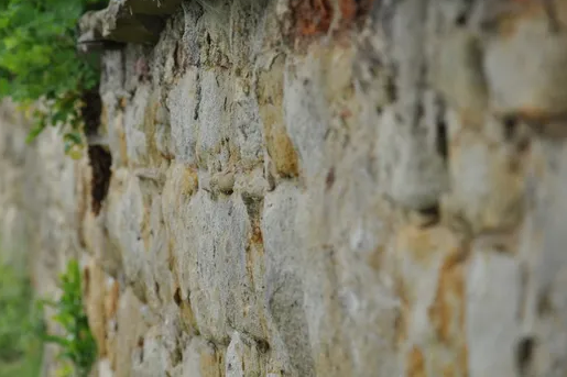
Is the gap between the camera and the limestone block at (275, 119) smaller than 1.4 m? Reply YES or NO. NO.
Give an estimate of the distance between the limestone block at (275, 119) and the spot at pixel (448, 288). 0.56 m.
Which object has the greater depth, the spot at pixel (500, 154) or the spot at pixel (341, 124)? The spot at pixel (341, 124).
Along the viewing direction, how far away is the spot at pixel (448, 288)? 1.82 m.
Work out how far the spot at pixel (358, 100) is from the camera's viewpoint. 1.97 m.
